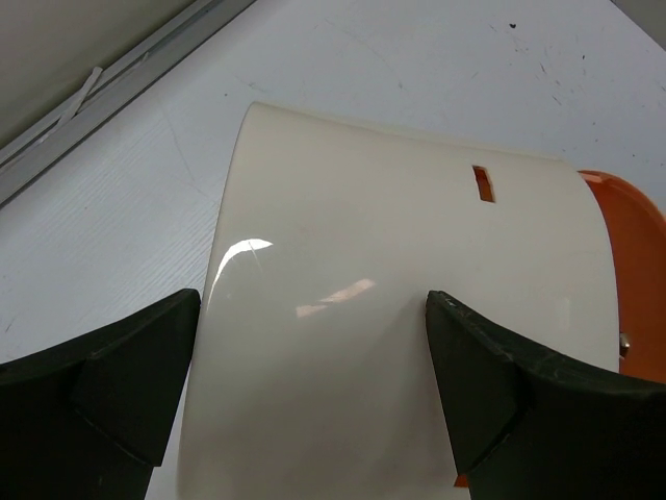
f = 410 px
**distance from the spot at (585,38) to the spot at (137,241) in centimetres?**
59.5

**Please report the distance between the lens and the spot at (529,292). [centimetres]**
16.1

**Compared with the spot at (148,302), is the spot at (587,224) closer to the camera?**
Yes

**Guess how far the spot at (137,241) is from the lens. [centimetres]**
37.7

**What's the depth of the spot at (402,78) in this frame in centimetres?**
46.2

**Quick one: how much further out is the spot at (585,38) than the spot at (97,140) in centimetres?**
13.3

